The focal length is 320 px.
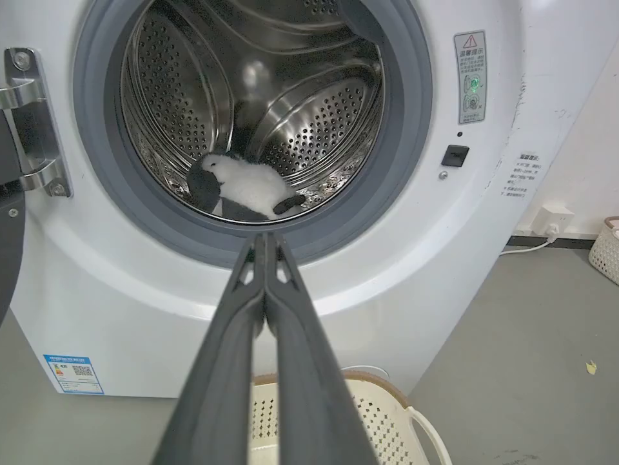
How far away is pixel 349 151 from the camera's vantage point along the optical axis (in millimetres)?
701

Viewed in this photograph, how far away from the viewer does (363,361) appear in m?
0.495

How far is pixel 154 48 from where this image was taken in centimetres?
55.8

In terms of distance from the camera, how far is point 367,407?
1.623 feet

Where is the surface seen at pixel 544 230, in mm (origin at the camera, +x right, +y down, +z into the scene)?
(755, -6, 1089)

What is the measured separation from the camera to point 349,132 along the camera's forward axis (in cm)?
70.2

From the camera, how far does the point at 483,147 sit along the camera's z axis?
33.3cm

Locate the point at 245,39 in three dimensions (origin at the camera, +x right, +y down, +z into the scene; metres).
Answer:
(-0.120, -0.365, 0.568)

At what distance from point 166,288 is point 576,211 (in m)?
1.292

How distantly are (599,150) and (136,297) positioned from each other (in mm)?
1284

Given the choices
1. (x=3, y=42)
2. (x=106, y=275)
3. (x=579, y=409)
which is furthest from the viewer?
(x=579, y=409)

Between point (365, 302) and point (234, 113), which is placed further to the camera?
point (234, 113)

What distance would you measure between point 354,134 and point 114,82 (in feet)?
1.693

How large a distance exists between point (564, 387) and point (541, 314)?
22.3cm

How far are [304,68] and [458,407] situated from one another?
2.365 feet

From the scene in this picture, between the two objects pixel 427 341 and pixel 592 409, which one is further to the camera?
pixel 592 409

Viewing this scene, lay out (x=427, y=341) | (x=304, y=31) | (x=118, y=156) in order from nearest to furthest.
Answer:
(x=118, y=156) < (x=427, y=341) < (x=304, y=31)

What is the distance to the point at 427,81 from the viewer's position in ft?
0.950

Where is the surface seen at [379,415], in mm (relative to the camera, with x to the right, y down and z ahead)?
(103, 276, 491)

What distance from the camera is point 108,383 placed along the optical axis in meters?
0.469

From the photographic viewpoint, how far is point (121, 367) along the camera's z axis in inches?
17.57

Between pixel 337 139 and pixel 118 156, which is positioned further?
pixel 337 139

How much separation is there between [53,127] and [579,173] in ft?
4.303
